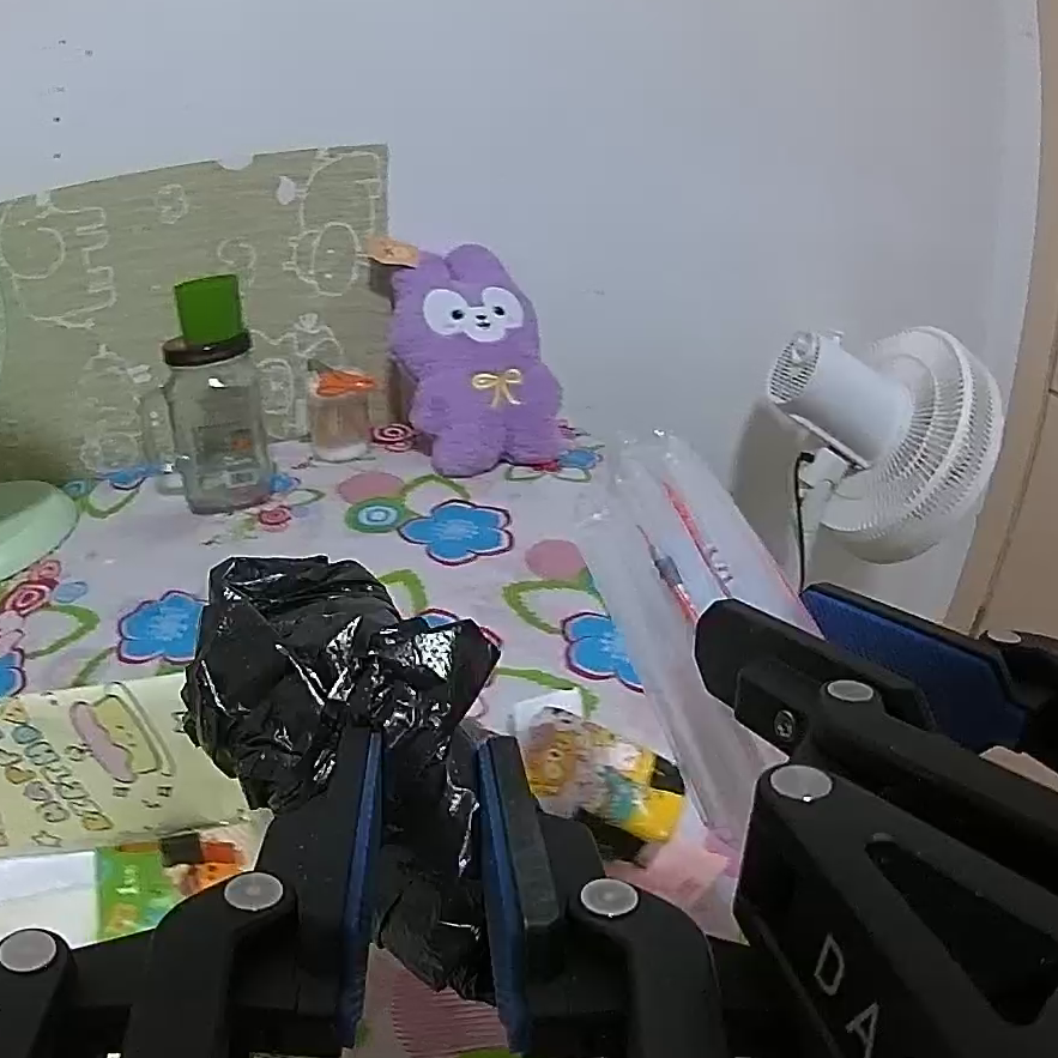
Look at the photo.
In the camera's view, which way would the purple plush need to slide to line up with the white fan: left or right?

right

To set a block down between the white fan and the purple plush in the image, which side of the white fan should it go on, left or right?

left

To slide the black plastic bag at pixel 309,652 toward the centre of the photo, which side of it should you push on, right or left?

left

